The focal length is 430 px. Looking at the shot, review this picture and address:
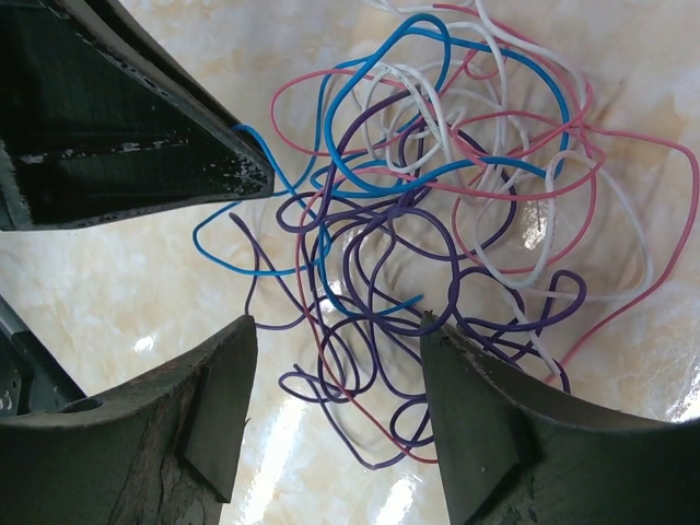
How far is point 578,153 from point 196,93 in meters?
0.130

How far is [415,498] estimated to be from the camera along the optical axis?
0.177m

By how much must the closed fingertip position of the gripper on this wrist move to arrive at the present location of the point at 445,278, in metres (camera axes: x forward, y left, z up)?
(0.014, -0.040, 0.016)

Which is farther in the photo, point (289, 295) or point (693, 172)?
point (289, 295)

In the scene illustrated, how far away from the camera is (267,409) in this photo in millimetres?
219

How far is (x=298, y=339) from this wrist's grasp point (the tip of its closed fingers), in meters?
0.060

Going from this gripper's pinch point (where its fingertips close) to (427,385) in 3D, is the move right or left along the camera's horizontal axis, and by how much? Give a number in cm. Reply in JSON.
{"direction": "right", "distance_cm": 2.8}

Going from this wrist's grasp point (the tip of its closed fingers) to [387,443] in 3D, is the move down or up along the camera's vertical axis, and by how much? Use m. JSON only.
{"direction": "down", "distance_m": 0.055}

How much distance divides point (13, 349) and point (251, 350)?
1.175ft

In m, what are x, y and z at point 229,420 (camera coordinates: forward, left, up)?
(0.111, 0.031, -0.040)

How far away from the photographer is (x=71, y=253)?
313 millimetres

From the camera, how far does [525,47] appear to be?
132mm

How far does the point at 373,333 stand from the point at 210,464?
9.6 cm

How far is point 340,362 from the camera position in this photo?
0.192 meters

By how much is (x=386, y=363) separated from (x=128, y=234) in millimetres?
192

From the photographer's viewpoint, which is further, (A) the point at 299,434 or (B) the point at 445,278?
(A) the point at 299,434

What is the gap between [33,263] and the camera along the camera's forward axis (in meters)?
0.349

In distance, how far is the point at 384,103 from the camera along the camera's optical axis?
16.2cm

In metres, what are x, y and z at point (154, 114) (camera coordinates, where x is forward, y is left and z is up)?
(0.132, 0.061, 0.047)

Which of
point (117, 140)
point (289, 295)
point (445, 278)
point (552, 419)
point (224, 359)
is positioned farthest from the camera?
point (289, 295)

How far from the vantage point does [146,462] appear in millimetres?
64

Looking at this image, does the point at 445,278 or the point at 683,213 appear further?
the point at 445,278

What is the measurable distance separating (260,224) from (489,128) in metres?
0.115

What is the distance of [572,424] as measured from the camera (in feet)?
0.199

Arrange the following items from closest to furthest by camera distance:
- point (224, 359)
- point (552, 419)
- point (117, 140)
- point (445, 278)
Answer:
point (552, 419)
point (224, 359)
point (117, 140)
point (445, 278)

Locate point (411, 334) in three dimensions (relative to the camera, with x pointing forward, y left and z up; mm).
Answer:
(158, -23, -25)

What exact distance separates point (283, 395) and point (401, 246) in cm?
9.8
